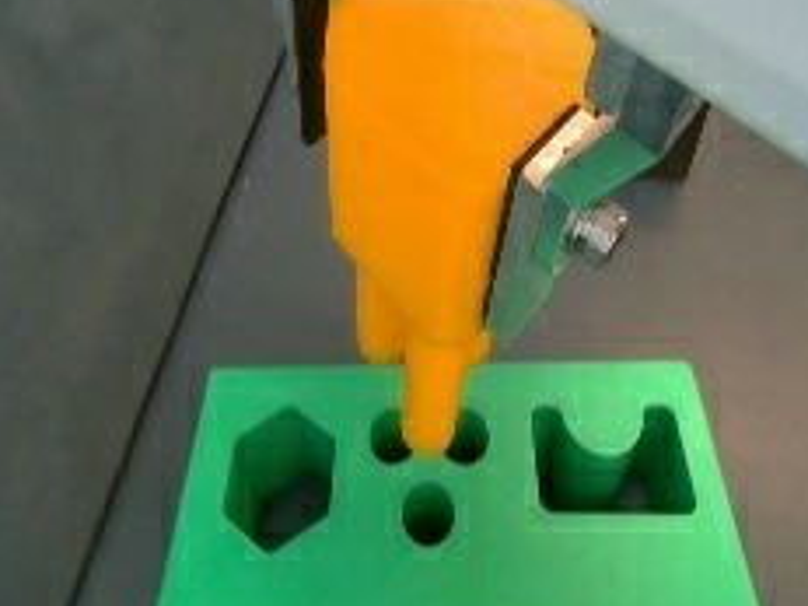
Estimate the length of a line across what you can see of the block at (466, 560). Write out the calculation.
Real size: about 22.9 cm
Edges: (169, 560), (743, 560)
Apparent size = 743 - 169 = 574 px
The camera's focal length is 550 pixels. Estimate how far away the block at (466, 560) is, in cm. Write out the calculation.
Depth = focal length * real size / apparent size = 550 * 22.9 / 574 = 21.9 cm
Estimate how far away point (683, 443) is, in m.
0.231
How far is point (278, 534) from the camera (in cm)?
28.1
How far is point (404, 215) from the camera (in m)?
0.135
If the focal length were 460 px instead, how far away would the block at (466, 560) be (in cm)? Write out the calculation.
Depth = focal length * real size / apparent size = 460 * 22.9 / 574 = 18.4 cm
